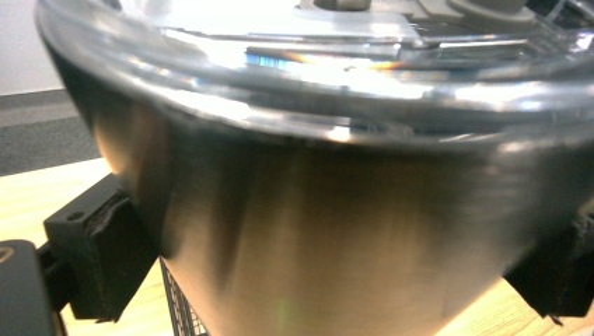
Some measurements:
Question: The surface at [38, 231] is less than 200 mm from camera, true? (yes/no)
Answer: no

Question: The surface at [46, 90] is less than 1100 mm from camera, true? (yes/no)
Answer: no

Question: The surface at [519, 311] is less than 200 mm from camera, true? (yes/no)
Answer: no

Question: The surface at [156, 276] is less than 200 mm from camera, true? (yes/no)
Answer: no

